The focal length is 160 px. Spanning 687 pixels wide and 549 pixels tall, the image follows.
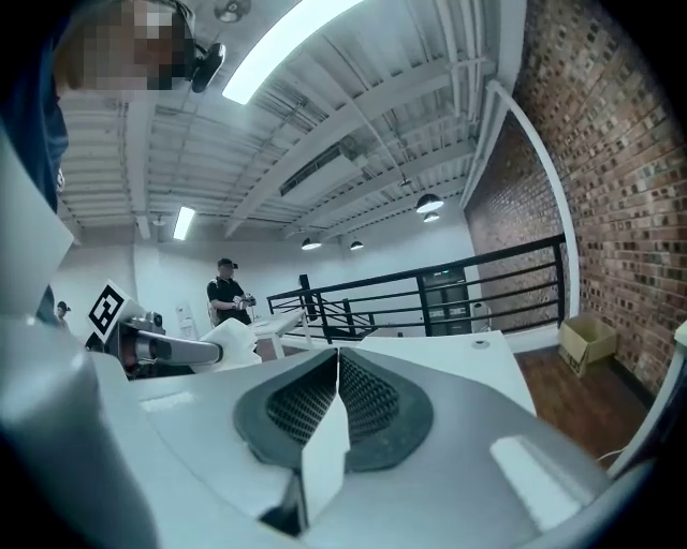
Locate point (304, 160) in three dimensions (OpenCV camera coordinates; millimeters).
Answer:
(-472, -1420, 1859)

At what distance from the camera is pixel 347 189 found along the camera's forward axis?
3.459 m

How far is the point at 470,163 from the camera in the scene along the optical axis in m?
2.825

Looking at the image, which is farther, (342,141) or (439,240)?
(439,240)

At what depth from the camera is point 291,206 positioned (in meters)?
3.605

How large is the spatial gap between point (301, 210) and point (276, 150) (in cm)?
213.2

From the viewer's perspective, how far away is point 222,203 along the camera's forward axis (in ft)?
8.448

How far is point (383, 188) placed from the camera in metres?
3.088

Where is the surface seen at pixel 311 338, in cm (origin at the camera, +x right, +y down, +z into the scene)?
(-48.2, 118.5, 257.3)

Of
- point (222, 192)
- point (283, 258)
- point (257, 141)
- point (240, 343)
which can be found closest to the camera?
point (240, 343)

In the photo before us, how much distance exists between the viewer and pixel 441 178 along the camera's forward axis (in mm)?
3597

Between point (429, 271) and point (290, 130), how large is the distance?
7.491 ft

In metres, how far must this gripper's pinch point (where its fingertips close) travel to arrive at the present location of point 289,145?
2.554

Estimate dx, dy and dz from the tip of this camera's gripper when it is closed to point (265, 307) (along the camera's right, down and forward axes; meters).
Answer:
(-1.945, 0.966, 3.827)

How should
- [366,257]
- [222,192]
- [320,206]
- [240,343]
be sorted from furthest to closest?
[366,257]
[320,206]
[222,192]
[240,343]

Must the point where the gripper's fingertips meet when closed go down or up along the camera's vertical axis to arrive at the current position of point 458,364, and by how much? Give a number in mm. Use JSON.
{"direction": "down", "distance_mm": 231}

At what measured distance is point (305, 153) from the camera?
5.767ft

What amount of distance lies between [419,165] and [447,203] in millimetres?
3062

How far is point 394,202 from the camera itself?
467.4cm

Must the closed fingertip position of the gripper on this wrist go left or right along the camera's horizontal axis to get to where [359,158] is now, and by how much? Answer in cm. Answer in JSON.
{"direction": "right", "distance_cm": 27.2}

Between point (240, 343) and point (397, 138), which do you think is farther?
point (397, 138)

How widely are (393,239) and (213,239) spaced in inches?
220.44

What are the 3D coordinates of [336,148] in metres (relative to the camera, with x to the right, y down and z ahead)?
(-0.052, -1.655, 1.922)

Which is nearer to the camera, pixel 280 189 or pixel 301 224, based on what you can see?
pixel 280 189

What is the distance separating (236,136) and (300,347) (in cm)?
316.0

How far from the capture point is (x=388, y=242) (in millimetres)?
5910

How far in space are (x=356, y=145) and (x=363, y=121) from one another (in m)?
0.728
